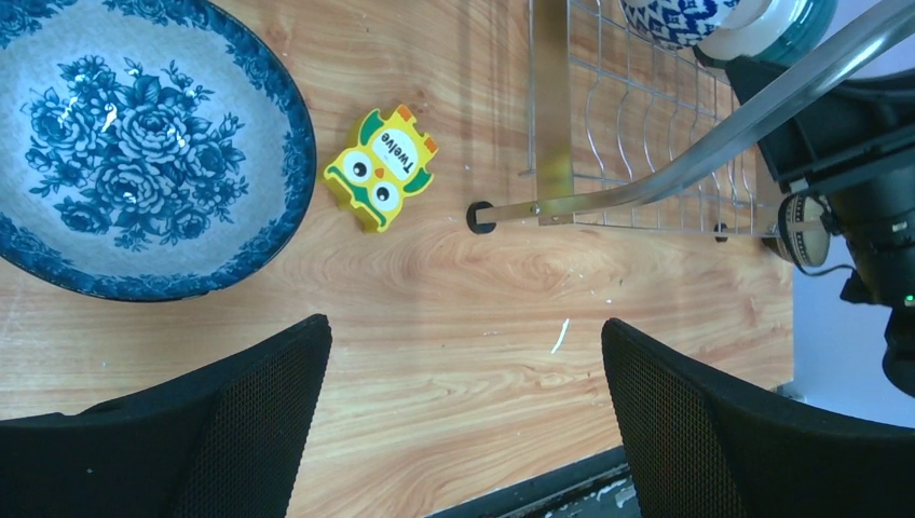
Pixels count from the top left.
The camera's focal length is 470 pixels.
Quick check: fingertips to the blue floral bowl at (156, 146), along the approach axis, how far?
Still 8.9 centimeters.
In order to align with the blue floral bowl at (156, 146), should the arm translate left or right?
Left.
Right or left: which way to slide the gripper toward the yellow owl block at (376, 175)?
Left, as far as I can tell.
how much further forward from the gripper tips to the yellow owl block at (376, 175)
About 12.6 centimeters along the axis.
